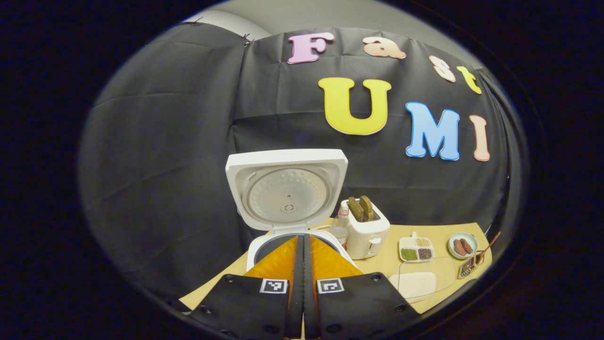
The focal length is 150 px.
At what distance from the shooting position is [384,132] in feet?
2.023

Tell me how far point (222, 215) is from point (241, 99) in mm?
825

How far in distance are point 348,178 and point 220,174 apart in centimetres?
70.6

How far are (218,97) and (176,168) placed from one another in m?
0.518

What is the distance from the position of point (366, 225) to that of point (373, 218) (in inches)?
2.44

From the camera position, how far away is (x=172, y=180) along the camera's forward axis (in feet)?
1.651

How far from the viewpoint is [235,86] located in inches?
30.98

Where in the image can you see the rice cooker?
(286,208)

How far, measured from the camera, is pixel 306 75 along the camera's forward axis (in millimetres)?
658

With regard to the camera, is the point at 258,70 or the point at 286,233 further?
the point at 258,70

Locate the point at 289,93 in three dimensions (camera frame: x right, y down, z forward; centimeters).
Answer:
(-6.9, -47.8, 70.9)

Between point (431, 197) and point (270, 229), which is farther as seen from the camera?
point (431, 197)

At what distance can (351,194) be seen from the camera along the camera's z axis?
736 millimetres

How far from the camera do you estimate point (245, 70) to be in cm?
76.2

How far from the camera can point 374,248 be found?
42.1 centimetres

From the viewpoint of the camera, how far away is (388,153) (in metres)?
0.633

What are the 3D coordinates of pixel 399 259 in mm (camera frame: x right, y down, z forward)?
(375, 385, 397)

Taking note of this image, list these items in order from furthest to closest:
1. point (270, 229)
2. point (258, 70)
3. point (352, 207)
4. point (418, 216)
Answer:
point (258, 70)
point (418, 216)
point (352, 207)
point (270, 229)
